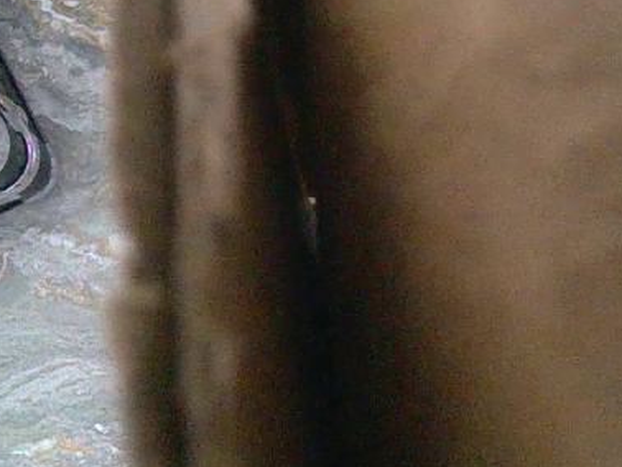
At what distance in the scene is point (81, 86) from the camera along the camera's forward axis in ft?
0.778

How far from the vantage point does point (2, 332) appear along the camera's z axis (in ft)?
0.758

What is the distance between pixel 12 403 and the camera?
23.0 cm

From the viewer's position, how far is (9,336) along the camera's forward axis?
0.758ft

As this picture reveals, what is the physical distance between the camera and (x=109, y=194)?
0.770ft

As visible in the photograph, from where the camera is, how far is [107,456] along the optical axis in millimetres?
230

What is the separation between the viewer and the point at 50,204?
0.234m

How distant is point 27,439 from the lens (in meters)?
0.230
